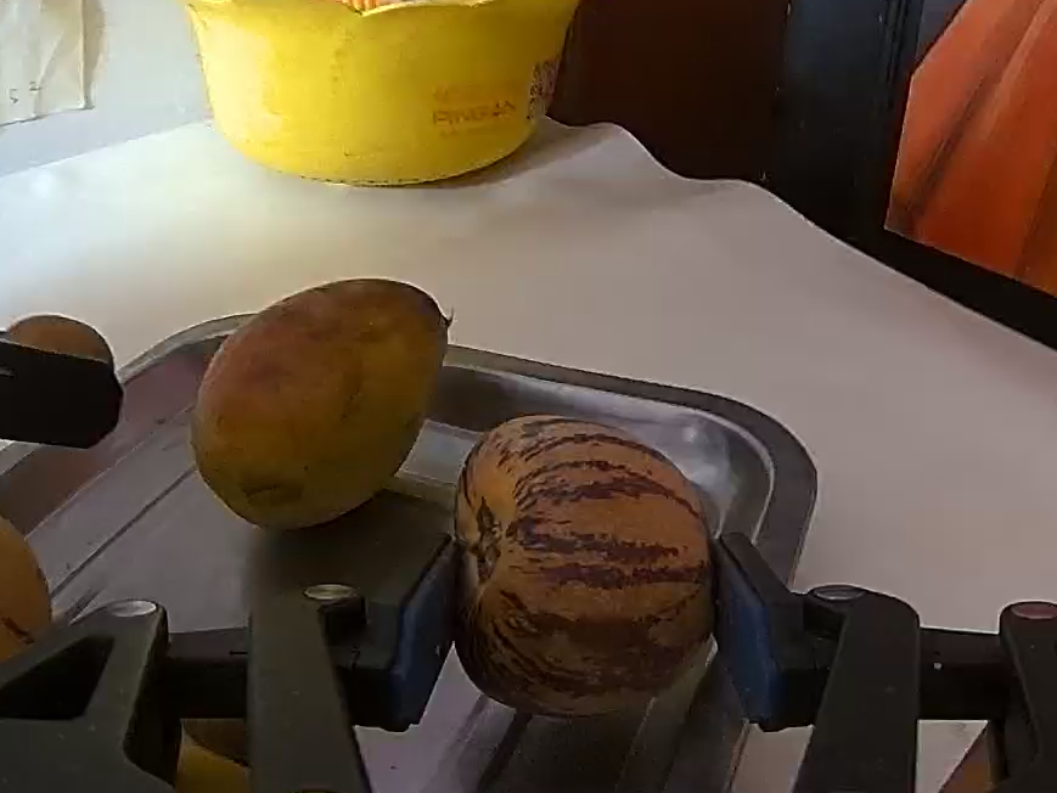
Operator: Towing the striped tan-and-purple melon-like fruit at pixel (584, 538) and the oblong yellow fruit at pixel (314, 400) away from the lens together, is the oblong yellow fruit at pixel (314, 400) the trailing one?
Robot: no
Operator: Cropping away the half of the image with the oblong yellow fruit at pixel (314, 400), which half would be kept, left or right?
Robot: right
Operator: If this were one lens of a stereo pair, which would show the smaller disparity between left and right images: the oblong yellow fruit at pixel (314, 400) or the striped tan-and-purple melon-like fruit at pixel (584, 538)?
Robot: the oblong yellow fruit
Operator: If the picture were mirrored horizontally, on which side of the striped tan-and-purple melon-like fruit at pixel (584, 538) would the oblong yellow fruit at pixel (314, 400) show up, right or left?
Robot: right
